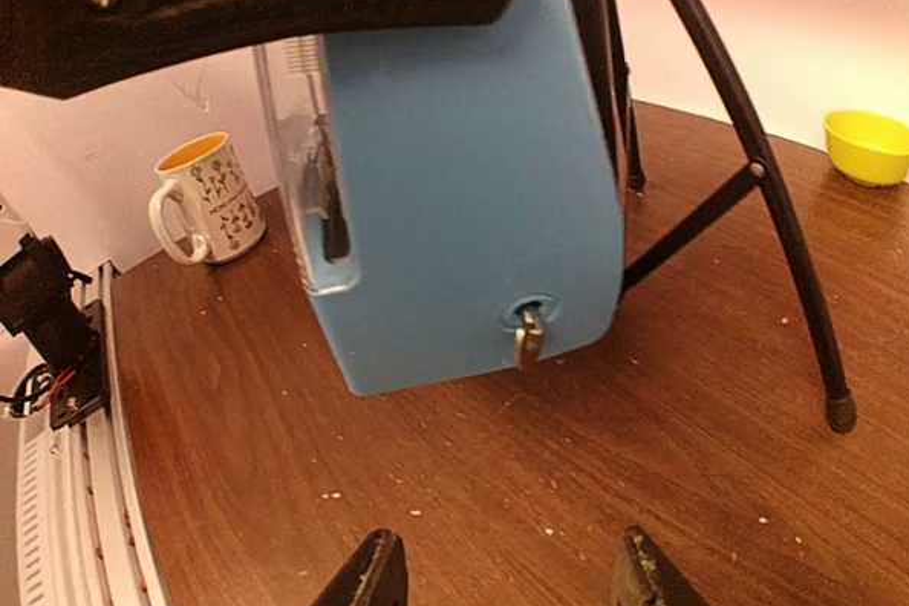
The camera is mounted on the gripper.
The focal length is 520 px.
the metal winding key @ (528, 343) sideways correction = Right 0.8 centimeters
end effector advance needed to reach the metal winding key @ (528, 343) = 8.0 centimeters
